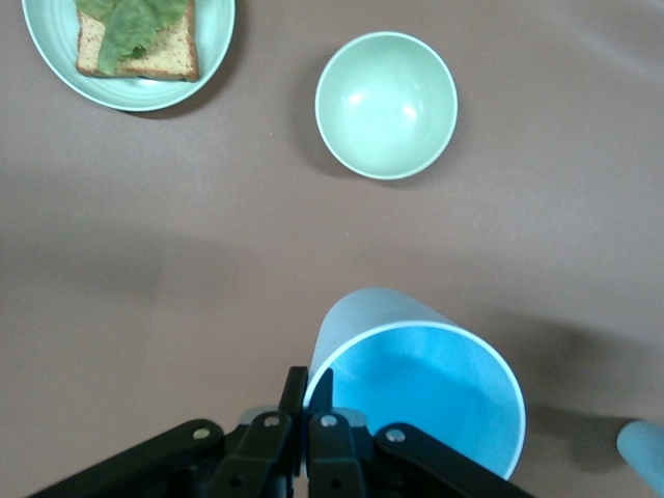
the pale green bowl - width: 0.137 m.
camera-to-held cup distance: 0.195 m.
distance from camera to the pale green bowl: 0.420 m.
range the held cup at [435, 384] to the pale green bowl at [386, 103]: 0.315 m.
